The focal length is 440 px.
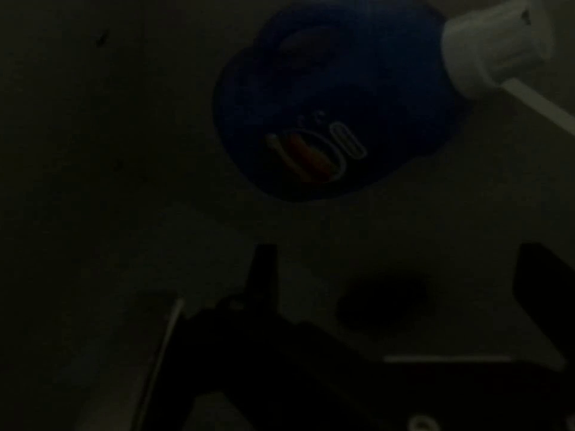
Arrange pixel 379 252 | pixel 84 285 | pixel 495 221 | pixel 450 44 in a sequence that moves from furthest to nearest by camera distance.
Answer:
pixel 84 285 → pixel 379 252 → pixel 495 221 → pixel 450 44

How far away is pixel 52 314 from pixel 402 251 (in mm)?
258

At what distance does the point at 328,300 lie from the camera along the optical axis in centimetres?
39.0

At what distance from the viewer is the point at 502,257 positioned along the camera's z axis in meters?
0.231

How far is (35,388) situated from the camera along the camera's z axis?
326 millimetres

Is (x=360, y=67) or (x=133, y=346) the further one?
(x=360, y=67)

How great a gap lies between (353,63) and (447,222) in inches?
4.76

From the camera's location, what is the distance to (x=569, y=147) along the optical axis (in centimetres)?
15.6

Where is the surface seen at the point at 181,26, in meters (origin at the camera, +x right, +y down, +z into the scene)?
(-0.049, -0.088, 0.208)

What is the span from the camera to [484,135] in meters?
0.170

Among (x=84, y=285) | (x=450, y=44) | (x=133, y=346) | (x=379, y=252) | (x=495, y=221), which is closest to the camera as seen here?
(x=133, y=346)

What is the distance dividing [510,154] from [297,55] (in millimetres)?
93

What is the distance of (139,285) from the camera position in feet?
1.174

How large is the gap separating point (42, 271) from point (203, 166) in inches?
4.72

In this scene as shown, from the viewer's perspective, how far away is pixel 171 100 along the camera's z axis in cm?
26.1

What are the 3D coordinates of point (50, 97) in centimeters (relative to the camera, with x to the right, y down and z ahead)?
(-9.6, -4.8, 18.6)

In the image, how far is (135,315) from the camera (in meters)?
0.109

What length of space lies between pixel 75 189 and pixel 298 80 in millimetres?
164

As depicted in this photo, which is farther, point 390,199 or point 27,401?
point 27,401

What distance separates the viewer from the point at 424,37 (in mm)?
135

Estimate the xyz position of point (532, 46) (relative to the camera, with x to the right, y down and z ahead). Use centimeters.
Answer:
(6.8, -4.7, 11.8)

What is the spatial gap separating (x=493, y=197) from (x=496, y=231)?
2.6 cm
